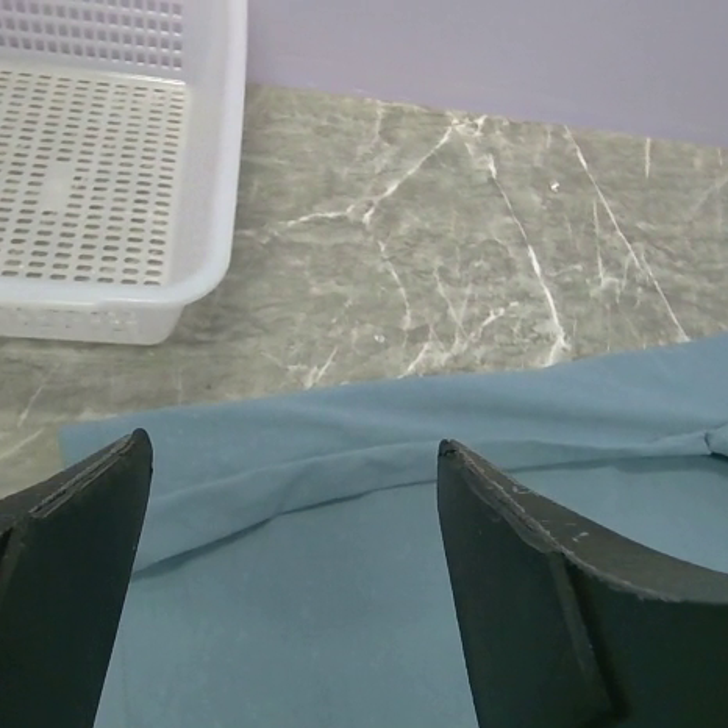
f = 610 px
left or right of the jaws: the basket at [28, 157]

left

Estimate the straight-line distance from the gripper tips to the fabric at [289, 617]. (in centimeters) A rough figure will do. Just the number.

22

remaining end effector advance to the basket? (in centimeters) A rough figure will do. Just the number.

35

